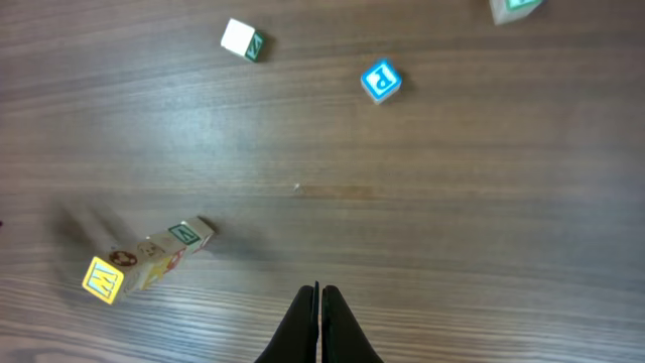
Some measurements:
1. If I poke the left side of the white cube at pixel (243,40), as seen in the image, does it move closer to the blue cube at pixel (381,79)?
yes
2. If the camera image were flipped horizontally, on which side of the white cube at pixel (243,40) would the blue cube at pixel (381,79) appear, right or left?
left
